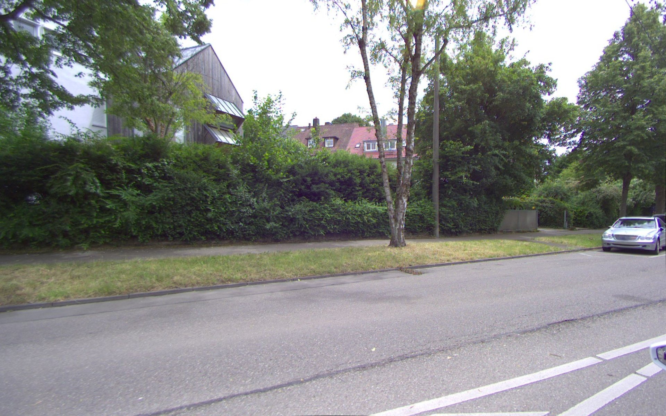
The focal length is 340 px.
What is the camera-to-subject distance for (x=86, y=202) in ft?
30.8

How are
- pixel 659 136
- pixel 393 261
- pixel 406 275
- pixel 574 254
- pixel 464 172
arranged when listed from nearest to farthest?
pixel 406 275 → pixel 393 261 → pixel 574 254 → pixel 464 172 → pixel 659 136

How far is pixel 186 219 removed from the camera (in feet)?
34.5

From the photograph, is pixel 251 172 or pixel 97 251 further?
pixel 251 172

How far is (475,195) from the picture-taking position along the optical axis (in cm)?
1755

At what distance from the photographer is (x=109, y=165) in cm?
967

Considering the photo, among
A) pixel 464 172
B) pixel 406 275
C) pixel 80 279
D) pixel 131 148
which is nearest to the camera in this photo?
pixel 80 279

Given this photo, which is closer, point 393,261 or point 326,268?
point 326,268

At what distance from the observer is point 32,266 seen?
23.5ft

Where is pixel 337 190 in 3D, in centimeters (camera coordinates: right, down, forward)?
(9, -79, 1428)

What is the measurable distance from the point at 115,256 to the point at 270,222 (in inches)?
176

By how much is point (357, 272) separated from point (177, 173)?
6184 millimetres

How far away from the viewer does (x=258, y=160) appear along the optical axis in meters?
12.3

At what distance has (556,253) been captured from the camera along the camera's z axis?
475 inches

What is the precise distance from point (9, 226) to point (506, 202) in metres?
22.7

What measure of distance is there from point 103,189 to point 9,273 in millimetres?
3725

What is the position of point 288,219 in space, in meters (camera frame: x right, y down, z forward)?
(-1.76, 0.34, 12.83)

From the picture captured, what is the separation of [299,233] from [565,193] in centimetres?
2779

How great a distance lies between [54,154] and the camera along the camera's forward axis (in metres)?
9.11

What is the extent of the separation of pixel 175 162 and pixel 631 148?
21392 mm

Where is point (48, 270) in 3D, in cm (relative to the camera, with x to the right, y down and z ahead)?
(-555, 111, 660)

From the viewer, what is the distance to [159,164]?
10452 millimetres

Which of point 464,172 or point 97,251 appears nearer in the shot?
point 97,251
